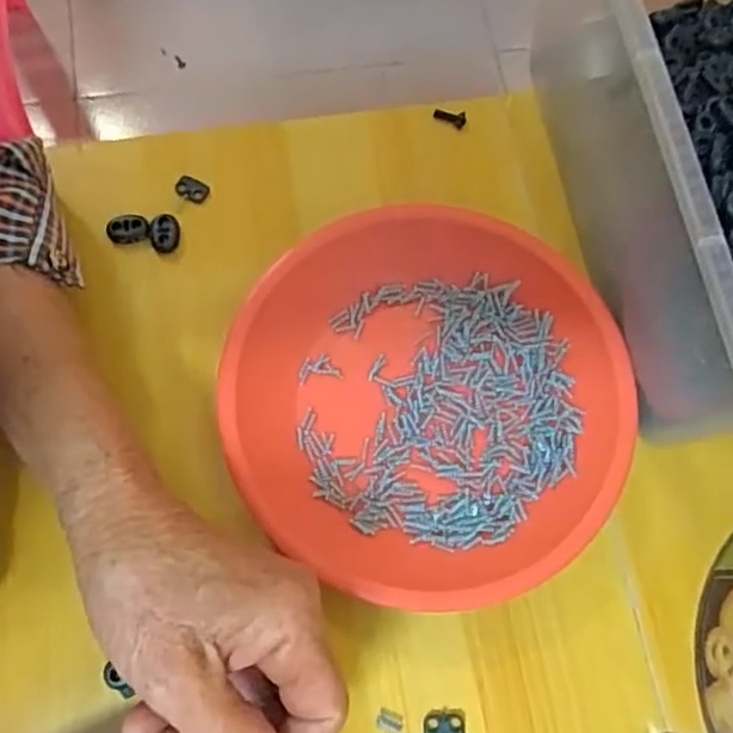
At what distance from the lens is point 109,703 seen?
32.1 cm

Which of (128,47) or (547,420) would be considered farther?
(128,47)

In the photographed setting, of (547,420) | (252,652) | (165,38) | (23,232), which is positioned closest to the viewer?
(252,652)

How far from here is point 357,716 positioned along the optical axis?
323mm

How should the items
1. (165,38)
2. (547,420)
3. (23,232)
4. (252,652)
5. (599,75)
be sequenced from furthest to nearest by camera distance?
(165,38) → (599,75) → (547,420) → (23,232) → (252,652)

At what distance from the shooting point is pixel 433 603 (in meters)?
0.315

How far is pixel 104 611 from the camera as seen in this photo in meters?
0.245

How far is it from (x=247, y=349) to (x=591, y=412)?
6.71 inches

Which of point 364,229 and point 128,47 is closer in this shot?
point 364,229

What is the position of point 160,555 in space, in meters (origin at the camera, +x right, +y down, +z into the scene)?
(-0.072, 0.066, 0.250)

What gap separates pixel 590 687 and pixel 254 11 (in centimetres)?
98.6

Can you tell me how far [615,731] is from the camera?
1.064 ft

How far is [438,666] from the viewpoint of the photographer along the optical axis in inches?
12.99

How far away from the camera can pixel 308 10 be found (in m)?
1.029

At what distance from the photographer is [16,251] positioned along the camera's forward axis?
1.016 ft

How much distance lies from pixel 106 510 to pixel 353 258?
0.178 meters

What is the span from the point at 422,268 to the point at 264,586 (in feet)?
0.627

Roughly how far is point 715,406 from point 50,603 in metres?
0.335

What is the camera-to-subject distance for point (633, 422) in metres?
0.352

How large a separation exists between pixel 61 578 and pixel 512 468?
0.221 meters

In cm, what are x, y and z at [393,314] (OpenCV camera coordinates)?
(1.4, -2.7, 37.8)

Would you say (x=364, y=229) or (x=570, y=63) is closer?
(x=364, y=229)

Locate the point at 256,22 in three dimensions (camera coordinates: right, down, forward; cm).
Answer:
(-15.7, -48.8, 101.9)
